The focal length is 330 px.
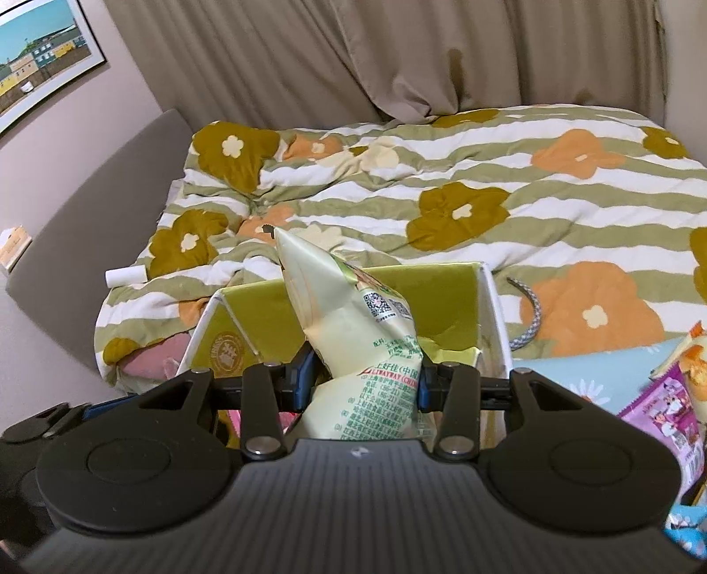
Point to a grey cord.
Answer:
(536, 317)

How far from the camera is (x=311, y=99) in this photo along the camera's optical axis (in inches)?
47.49

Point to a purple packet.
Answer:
(662,406)

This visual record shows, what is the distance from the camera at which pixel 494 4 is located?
0.754 metres

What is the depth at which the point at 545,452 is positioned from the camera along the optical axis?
4.8 cm

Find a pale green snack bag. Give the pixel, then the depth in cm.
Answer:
[354, 327], 11.5 cm

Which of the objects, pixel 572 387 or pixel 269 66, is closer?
pixel 572 387

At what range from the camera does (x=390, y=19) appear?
849mm

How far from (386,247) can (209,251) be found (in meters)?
0.487

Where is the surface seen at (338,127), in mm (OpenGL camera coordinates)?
(-77, 573, -1226)

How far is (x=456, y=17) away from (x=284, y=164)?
75.2cm

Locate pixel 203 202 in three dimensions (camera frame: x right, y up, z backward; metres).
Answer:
(-0.509, 0.229, -0.984)

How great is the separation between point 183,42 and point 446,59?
1.055 m

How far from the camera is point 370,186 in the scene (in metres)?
0.870

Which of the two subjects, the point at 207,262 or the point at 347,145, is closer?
the point at 207,262

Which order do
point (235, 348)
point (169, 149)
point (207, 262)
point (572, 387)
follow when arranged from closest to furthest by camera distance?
point (572, 387) < point (235, 348) < point (207, 262) < point (169, 149)

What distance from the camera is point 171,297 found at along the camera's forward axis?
2.268 feet

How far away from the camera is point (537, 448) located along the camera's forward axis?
50 millimetres

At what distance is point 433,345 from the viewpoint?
294 mm

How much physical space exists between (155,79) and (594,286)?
1.734m
